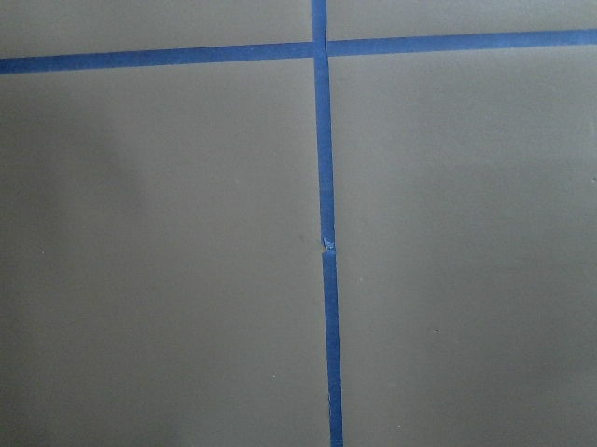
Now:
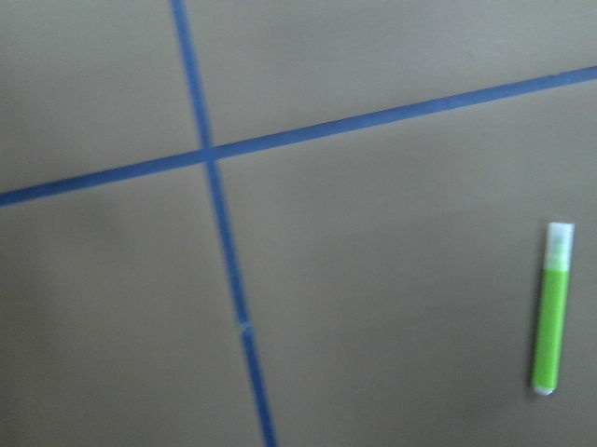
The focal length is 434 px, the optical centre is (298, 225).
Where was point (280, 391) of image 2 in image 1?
[351, 320]
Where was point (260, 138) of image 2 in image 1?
[381, 40]
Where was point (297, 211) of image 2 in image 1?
[406, 130]
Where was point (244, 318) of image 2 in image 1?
[328, 238]
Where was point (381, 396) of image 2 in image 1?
[454, 341]
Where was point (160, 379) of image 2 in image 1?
[228, 289]
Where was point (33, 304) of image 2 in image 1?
[101, 187]
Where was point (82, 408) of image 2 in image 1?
[139, 307]
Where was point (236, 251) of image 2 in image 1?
[332, 164]
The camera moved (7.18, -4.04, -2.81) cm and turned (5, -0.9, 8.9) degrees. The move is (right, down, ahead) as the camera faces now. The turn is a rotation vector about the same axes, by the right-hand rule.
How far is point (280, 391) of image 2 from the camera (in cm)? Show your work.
Match in image 1: (351, 320)
Lens distortion: small
With the camera's turn undone = (351, 320) rotated by (-5, 0.9, -8.9) degrees = (377, 350)
Parallax in x = 377 − 280 = 97 px
Pixels from centre = 377 − 298 = 79 px
Depth = (focal length × move right − pixels from centre × move ahead) / parallax = (434 × 7.18 − 79 × (-2.81)) / 97 = (3116.12 − (-221.99)) / 97 = 3338.11 / 97 = 34.4 cm
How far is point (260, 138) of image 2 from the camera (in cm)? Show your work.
Match in image 1: (381, 40)
Lens distortion: small
With the camera's turn undone = (381, 40) rotated by (-5, 0.9, -8.9) degrees = (359, 72)
Parallax in x = 359 − 260 = 99 px
Pixels from centre = 359 − 298 = 61 px
Depth = (focal length × move right − pixels from centre × move ahead) / parallax = (434 × 7.18 − 61 × (-2.81)) / 99 = (3116.12 − (-171.41)) / 99 = 3287.53 / 99 = 33.2 cm
